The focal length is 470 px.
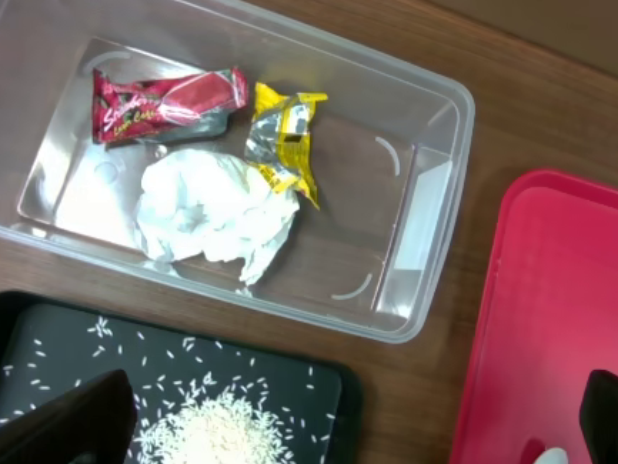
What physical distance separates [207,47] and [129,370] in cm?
25.4

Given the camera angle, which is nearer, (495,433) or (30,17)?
(30,17)

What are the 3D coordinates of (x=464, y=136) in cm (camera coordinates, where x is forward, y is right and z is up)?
(30.9, 10.8, 6.6)

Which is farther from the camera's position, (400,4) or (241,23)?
(400,4)

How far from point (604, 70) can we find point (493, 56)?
120mm

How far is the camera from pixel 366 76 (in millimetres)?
331

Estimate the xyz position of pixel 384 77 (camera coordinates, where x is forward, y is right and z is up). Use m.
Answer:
(0.325, 0.054, 0.110)

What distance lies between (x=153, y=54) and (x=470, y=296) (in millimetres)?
339

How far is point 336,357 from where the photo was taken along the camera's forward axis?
1.252 ft

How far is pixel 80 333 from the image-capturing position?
14.52 inches

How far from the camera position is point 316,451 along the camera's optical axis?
1.208ft

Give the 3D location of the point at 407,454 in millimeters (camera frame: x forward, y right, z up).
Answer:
(374, 81, -184)

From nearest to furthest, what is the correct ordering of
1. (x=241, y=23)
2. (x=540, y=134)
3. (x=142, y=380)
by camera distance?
(x=241, y=23) < (x=142, y=380) < (x=540, y=134)

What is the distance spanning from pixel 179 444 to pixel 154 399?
0.039 m

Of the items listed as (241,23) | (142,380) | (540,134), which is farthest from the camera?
(540,134)

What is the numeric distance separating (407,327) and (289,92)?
0.721 feet

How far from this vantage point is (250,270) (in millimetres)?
364

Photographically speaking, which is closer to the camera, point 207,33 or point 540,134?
point 207,33

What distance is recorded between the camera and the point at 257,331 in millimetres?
380

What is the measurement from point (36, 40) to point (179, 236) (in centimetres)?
17.1

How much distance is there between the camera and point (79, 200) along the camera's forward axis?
38.6 centimetres

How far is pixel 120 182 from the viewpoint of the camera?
38.9 centimetres

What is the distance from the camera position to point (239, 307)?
1.251ft
